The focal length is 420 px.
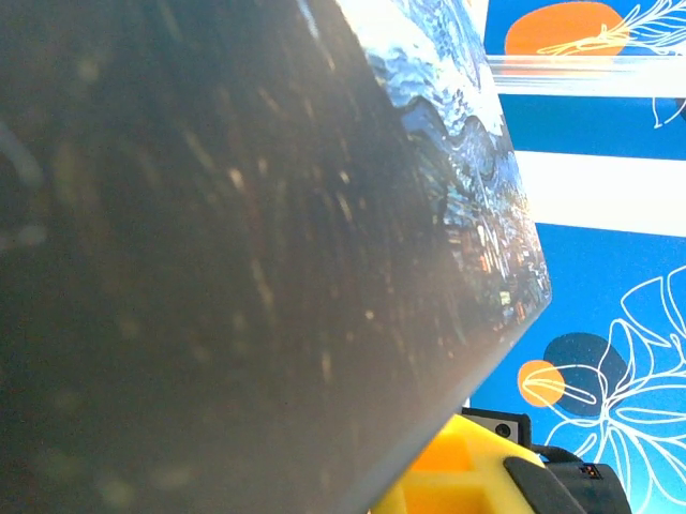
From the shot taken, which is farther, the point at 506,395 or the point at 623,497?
the point at 506,395

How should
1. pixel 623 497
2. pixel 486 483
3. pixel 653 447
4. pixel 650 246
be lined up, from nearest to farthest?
1. pixel 486 483
2. pixel 623 497
3. pixel 653 447
4. pixel 650 246

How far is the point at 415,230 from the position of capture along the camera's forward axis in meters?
0.077

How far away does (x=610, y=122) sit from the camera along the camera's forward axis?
0.631m

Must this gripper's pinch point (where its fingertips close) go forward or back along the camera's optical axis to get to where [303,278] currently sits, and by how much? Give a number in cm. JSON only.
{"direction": "back", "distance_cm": 4.1}

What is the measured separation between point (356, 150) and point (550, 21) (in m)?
0.650

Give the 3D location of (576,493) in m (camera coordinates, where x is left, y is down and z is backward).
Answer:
(-0.116, 0.118, -0.207)

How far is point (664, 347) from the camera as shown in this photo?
55.4cm

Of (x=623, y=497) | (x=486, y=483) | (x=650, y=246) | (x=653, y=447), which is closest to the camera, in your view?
(x=486, y=483)

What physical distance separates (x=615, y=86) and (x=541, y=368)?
43.7 cm

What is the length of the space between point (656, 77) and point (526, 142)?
0.198 meters

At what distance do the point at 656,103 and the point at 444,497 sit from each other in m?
0.768

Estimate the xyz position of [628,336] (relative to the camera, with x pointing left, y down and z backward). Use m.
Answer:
(-0.387, 0.109, -0.566)

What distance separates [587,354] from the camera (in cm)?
57.2

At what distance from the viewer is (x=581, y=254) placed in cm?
60.1

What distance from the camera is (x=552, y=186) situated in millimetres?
630

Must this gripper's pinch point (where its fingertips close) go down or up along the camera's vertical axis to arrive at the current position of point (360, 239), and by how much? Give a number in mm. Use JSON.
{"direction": "up", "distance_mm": 37}

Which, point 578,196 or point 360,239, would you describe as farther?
point 578,196

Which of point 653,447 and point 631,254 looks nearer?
point 653,447

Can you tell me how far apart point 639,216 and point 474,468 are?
2.214 feet

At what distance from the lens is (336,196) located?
0.061m

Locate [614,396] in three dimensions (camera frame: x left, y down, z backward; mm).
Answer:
(-360, 187, -554)

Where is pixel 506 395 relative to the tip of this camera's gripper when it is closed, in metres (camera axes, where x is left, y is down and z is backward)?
(-0.225, 0.159, -0.490)

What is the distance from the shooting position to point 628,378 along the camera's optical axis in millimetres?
555

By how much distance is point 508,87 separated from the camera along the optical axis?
670 mm

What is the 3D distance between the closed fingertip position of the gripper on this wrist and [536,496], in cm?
4.6
